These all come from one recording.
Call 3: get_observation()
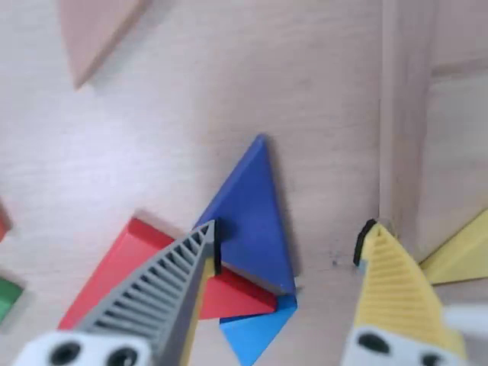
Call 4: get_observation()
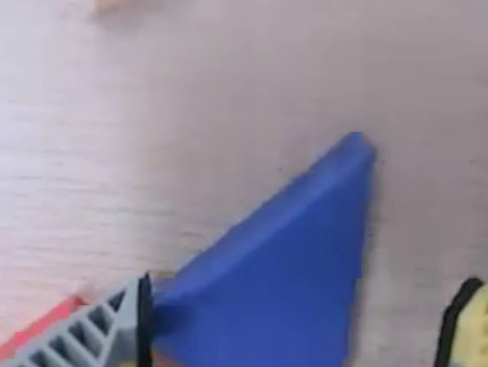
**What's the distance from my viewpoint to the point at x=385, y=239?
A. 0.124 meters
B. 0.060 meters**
A.

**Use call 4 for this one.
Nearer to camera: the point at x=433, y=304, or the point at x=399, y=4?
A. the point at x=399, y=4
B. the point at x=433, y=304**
A.

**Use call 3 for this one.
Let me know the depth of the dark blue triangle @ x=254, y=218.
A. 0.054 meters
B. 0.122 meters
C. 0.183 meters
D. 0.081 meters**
B.

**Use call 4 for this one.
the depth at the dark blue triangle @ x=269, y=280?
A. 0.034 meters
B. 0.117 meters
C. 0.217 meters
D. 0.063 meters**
B.

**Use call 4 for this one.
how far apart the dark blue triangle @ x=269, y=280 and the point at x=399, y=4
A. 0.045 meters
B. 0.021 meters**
A.

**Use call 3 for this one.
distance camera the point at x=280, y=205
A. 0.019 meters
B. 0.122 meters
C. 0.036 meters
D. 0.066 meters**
B.

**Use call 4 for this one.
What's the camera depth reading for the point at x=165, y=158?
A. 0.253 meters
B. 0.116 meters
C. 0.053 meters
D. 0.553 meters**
B.

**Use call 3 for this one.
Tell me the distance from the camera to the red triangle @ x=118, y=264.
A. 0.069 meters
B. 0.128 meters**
B.

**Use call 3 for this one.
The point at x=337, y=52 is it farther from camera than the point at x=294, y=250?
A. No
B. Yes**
A.

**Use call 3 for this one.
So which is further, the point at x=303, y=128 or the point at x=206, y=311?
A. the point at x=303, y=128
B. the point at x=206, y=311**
B.

